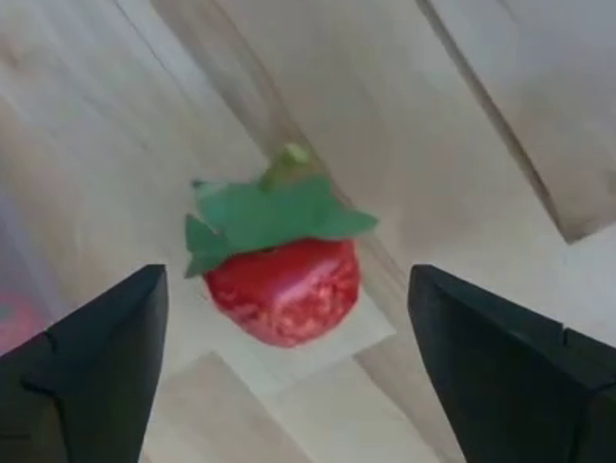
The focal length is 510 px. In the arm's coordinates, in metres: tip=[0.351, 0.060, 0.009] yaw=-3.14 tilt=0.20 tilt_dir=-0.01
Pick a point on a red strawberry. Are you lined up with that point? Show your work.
Red strawberry: pixel (280, 293)
Spot straight below the gripper: (305, 287)
Error right in the picture: about -0.004 m
Error up in the picture: about 0.005 m
Picture right, in the arm's axes = (cos(yaw), sin(yaw)) = (cos(-3.14), sin(-3.14)) = (-1.000, -0.002)
Picture up, in the arm's axes = (-sin(yaw), cos(yaw)) = (0.002, -1.000)
Move = error right * picture right + error up * picture up = -0.004 * (-1.000, -0.002) + 0.005 * (0.002, -1.000) = (0.004, -0.005) m
Goal = tip + move = (0.351, 0.060) + (0.004, -0.005) = (0.355, 0.055) m
Distance to move = sqrt(0.004^2 + (-0.005)^2) = 0.006 m
Lined up (within 0.02 m)? 0.006 < 0.02, so yes
